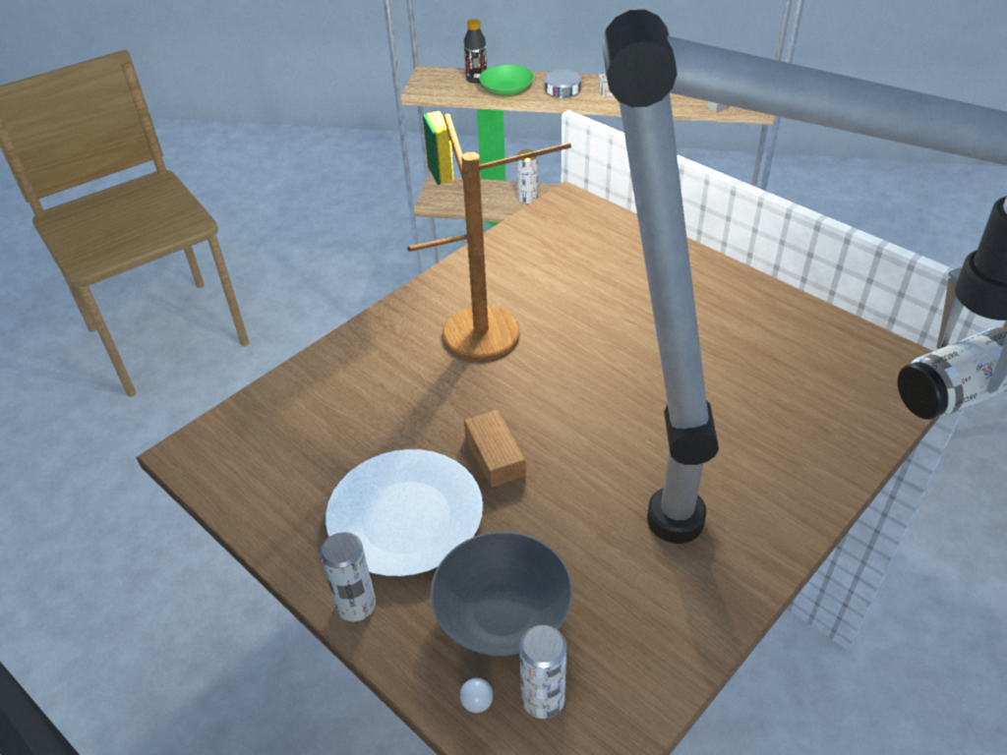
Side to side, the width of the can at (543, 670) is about 2.0 inches.
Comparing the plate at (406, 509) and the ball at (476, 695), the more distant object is the plate.
